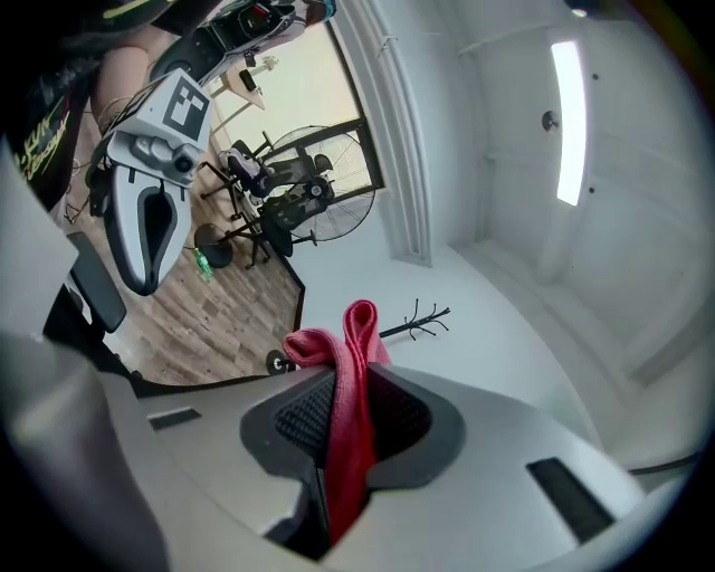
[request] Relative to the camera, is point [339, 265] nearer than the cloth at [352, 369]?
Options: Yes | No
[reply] No
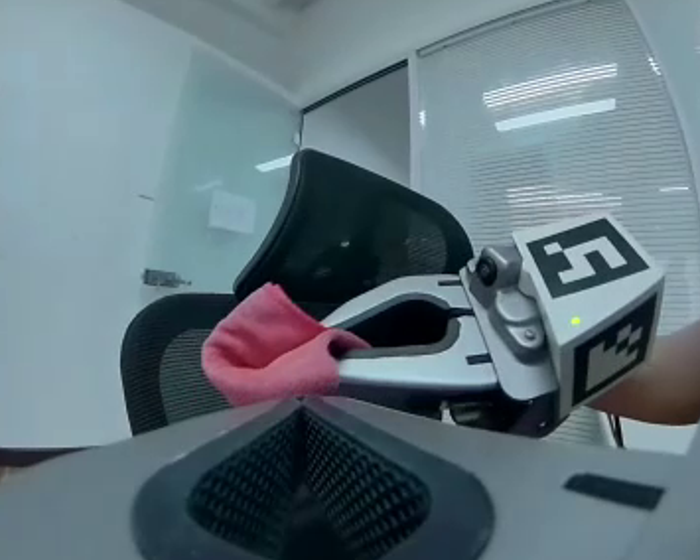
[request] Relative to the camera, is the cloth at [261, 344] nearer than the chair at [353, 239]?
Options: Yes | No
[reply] Yes
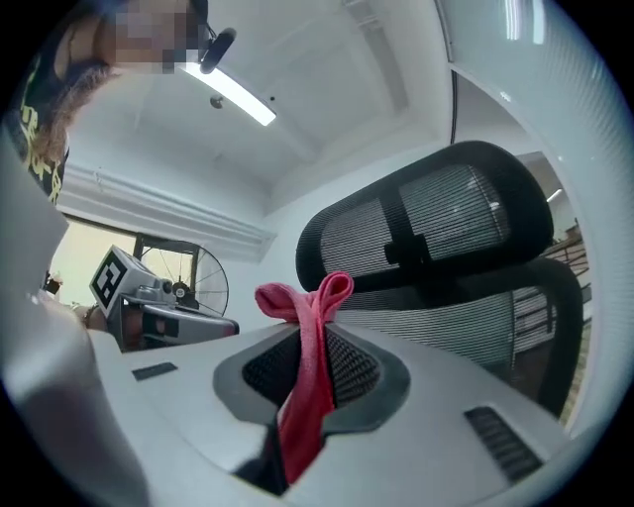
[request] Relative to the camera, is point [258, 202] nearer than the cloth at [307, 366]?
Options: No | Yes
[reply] No
